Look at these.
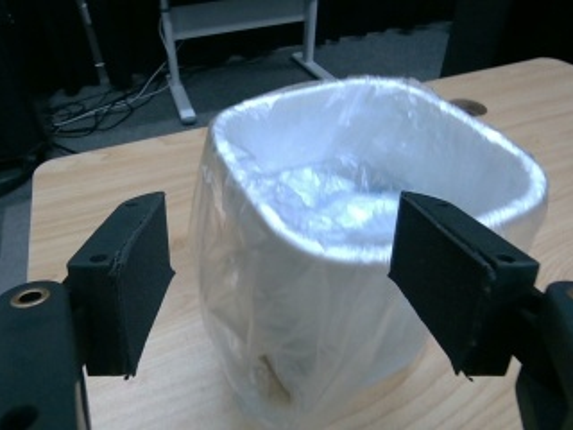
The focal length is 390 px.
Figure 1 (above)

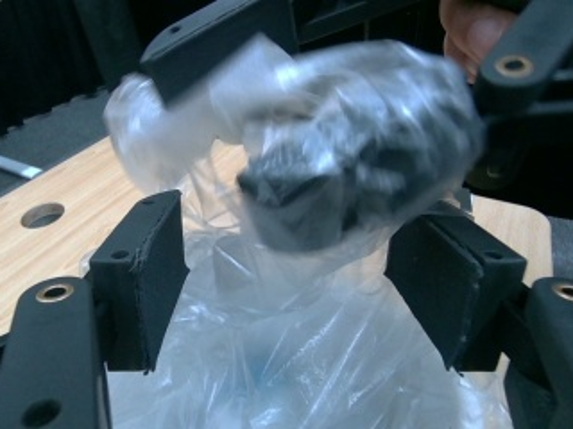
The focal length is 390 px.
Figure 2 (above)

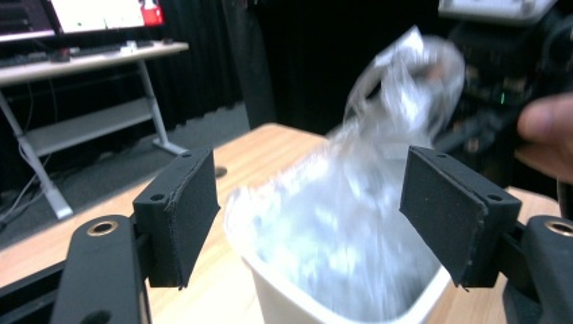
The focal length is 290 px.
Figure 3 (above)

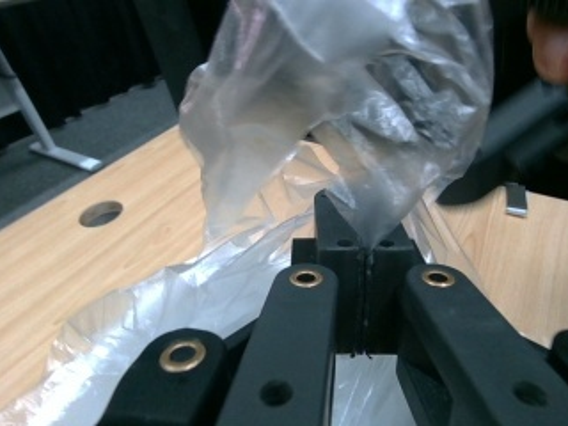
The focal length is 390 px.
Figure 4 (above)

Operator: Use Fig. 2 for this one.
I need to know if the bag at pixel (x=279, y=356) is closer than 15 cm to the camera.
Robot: no
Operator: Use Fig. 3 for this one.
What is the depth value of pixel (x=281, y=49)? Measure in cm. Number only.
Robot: 149.1
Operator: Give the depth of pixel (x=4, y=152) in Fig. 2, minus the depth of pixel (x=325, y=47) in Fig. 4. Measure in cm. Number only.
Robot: 178.0
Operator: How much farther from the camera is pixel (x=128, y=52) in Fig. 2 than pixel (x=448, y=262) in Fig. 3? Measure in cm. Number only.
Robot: 129.1
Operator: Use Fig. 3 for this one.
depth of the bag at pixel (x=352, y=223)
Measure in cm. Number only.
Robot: 16.9
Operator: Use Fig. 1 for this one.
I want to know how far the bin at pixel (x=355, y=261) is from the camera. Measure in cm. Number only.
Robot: 13.0
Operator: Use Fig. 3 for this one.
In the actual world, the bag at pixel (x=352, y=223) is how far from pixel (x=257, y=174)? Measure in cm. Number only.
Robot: 40.0
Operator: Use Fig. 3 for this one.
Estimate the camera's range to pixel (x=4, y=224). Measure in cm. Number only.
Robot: 155.9
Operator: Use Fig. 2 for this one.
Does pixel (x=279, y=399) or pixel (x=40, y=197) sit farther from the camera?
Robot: pixel (x=40, y=197)
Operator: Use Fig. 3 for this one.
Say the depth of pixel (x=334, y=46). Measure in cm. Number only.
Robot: 126.1
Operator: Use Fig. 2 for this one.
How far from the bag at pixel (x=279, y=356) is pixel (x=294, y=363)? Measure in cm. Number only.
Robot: 1.1
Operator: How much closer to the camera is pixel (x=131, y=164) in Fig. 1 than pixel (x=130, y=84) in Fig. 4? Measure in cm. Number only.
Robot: 209.2
